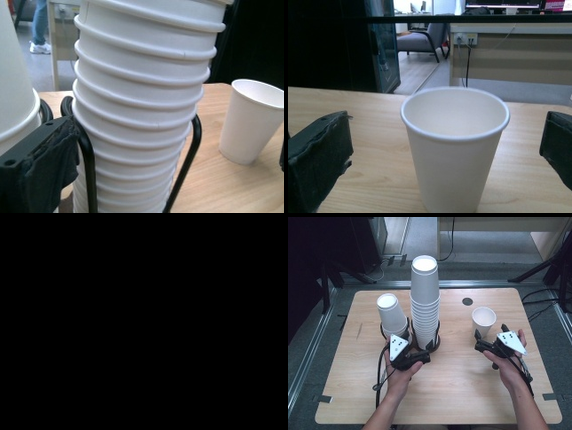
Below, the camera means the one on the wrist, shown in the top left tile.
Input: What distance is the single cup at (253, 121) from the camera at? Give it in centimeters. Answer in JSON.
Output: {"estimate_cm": 29.1}
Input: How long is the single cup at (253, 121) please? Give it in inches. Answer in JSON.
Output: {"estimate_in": 4.9}
